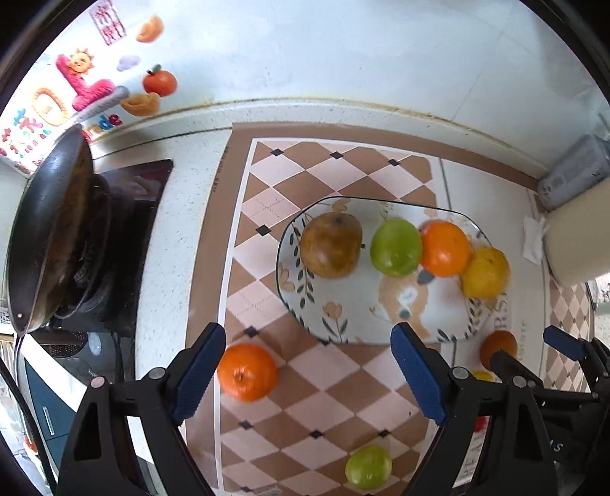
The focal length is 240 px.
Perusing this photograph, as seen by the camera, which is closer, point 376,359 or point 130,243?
point 376,359

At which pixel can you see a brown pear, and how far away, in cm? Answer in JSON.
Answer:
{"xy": [331, 244], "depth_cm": 20.0}

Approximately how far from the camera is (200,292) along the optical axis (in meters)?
0.260

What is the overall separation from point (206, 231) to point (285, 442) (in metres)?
0.281

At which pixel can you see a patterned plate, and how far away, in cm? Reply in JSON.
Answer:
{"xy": [343, 321], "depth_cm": 23.9}

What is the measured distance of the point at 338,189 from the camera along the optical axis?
0.946 ft

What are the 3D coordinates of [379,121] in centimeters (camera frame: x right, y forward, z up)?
(10.8, 29.3, 20.5)

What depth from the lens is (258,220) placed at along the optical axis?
0.919ft

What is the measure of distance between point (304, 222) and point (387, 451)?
305mm

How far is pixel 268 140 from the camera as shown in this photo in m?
0.311

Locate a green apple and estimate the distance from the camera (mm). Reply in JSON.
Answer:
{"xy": [395, 247], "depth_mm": 211}

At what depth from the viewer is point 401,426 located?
216 mm

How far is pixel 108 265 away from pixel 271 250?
26.1cm

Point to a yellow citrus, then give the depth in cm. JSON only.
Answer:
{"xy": [485, 272], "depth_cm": 19.6}

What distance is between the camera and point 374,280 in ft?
0.829

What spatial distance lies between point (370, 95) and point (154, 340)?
44.2 cm

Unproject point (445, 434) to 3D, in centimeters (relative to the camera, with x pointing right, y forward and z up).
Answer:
(4.0, 4.4, -5.0)

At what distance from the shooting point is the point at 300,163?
0.299 m

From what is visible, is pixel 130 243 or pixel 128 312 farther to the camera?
pixel 130 243

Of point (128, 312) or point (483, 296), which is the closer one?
point (483, 296)

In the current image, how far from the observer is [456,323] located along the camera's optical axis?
230 millimetres

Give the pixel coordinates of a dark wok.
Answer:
(46, 229)
